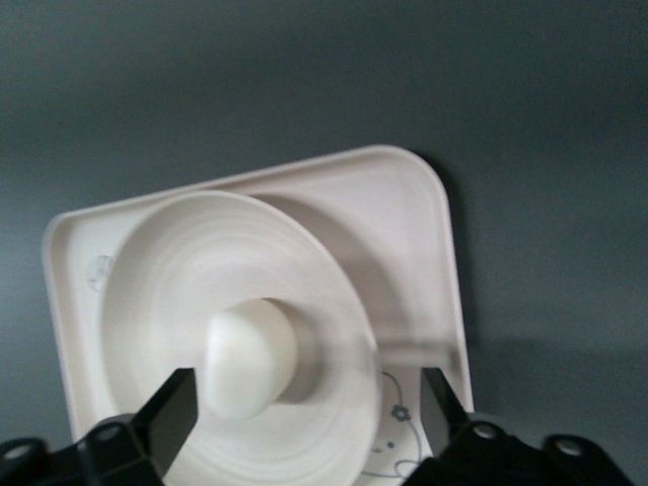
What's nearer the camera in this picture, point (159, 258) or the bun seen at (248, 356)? bun seen at (248, 356)
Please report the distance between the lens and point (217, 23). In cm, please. 24.5
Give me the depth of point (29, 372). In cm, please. 34.2
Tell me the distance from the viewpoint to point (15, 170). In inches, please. 12.9
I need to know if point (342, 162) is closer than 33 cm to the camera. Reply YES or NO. YES
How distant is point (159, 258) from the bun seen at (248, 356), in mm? 105
